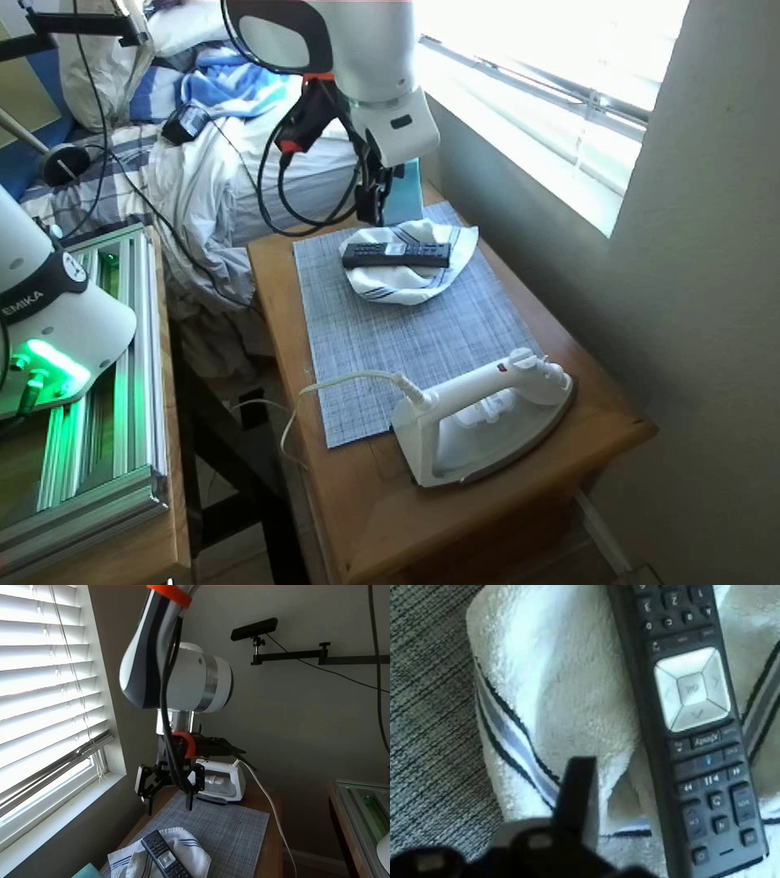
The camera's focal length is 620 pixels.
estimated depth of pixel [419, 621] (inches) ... 11.8
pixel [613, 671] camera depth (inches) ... 11.4
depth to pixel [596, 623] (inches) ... 11.4
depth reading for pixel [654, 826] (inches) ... 12.4
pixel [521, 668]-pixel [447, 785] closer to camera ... pixel [521, 668]
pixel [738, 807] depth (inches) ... 11.5
